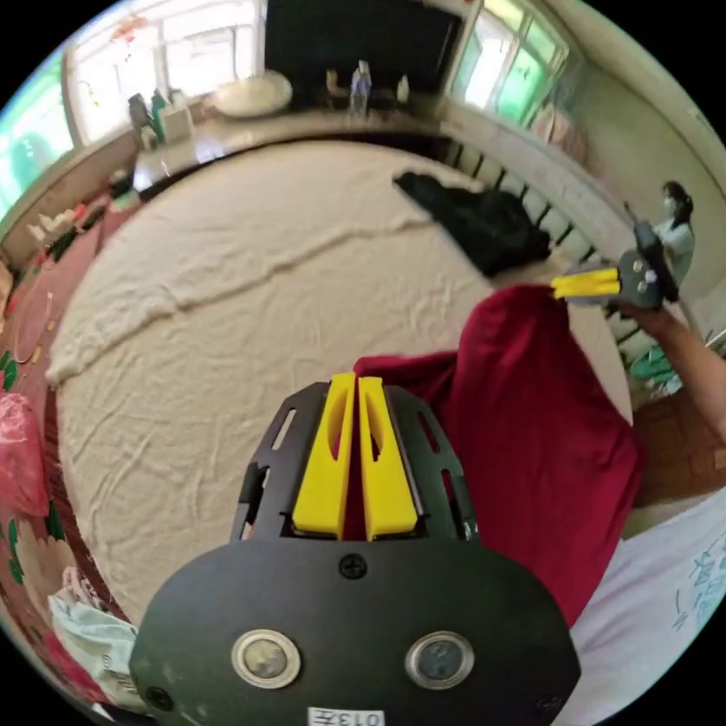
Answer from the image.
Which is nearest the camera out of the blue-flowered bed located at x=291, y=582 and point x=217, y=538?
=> Not in frame
